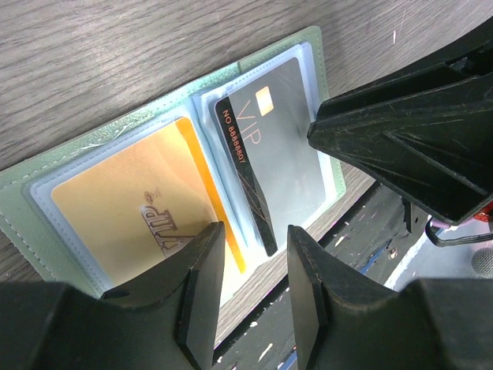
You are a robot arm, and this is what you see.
Prompt: If the orange VIP card located at (138, 203) were moved to the opposite side of the gripper, would it then be to the left of the gripper from the camera's view?
Response: no

Prompt: In a 1x2 grid whose cells are indexed by decreasing x, which cell contains the orange VIP card located at (138, 203), column 1 or column 0?
Response: column 1

